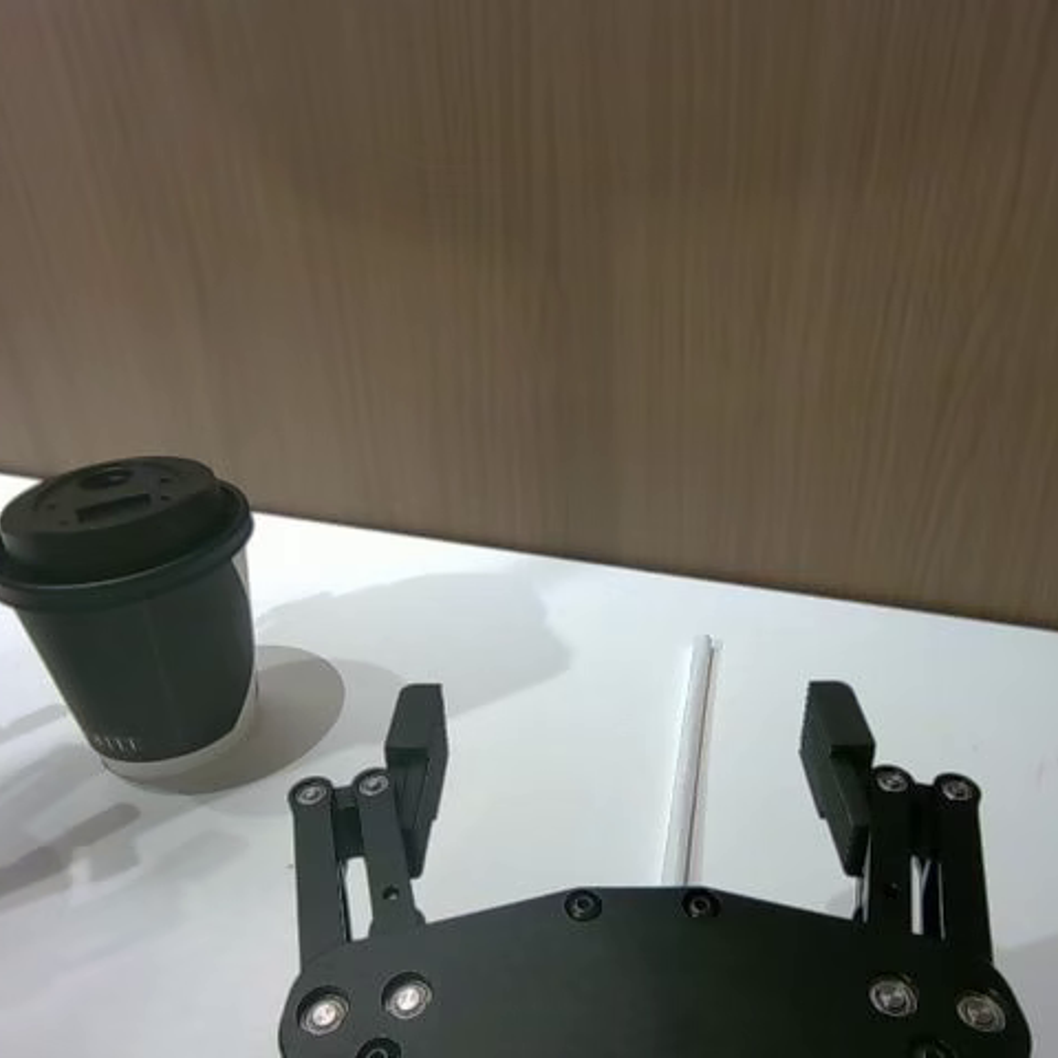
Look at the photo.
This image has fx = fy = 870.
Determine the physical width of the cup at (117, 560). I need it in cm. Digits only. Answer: 8.1
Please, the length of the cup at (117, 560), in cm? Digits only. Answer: 12.1
